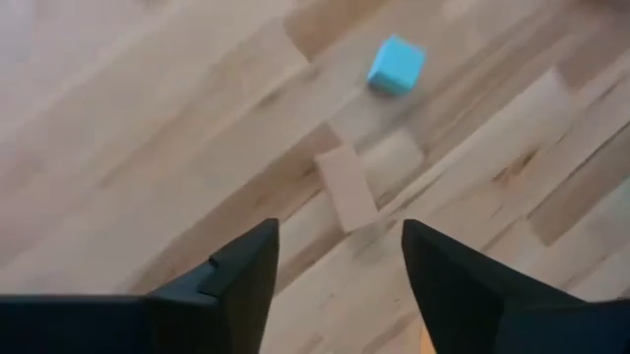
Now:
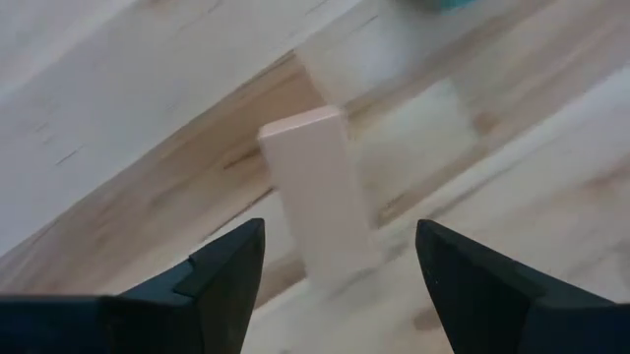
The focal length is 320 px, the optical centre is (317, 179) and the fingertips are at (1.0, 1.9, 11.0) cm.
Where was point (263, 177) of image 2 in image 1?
[315, 183]
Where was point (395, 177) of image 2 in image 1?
[383, 181]
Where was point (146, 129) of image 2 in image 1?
[254, 163]
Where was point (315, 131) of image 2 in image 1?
[342, 154]
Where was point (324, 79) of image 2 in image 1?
[341, 133]
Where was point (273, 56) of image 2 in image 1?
[315, 124]
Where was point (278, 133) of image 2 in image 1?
[326, 156]
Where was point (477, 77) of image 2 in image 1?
[419, 125]
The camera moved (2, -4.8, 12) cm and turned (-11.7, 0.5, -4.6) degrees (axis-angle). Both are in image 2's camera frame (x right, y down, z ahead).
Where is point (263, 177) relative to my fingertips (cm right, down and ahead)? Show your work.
In image 1: (315, 183)
Lens distortion: small
Without the rotation = (315, 183) rotated by (11.7, -0.5, 4.6) degrees = (314, 117)
Parallax in y = 117 - 177 = -60 px
Pixels from centre = 117 - 179 = -62 px
Depth = (focal length * move down - pixels from centre * move ahead) / parallax = (320 * (-4.8) - (-62) * 12) / (-60) = (-1536 - (-744)) / (-60) = -792 / (-60) = 13.2 cm
Right of the camera = (x - centre x) * depth / focal length = (263 - 317) * 13.2 / 320 = -2.2 cm
Down from the camera = (y - centre y) * depth / focal length = (177 - 179) * 13.2 / 320 = -0.1 cm
Offset = (right, down, depth) - fingertips = (-2.2, -0.1, 13.2) - (1.0, 1.9, 11.0) = (-3.2, -2.0, 2.2) cm
Between the fingers? no
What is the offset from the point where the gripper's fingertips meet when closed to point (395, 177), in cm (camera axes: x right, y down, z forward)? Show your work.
In image 1: (383, 181)
Lens distortion: small
Without the rotation = (383, 181) rotated by (11.7, -0.5, 4.6) degrees = (384, 120)
Parallax in y = 120 - 177 = -57 px
Pixels from centre = 120 - 179 = -59 px
Depth = (focal length * move down - pixels from centre * move ahead) / parallax = (320 * (-4.8) - (-59) * 12) / (-57) = (-1536 - (-708)) / (-57) = -828 / (-57) = 14.5 cm
Right of the camera = (x - centre x) * depth / focal length = (395 - 317) * 14.5 / 320 = 3.5 cm
Down from the camera = (y - centre y) * depth / focal length = (177 - 179) * 14.5 / 320 = -0.1 cm
Offset = (right, down, depth) - fingertips = (3.5, -0.1, 14.5) - (1.0, 1.9, 11.0) = (2.5, -2.0, 3.5) cm
Between the fingers? no
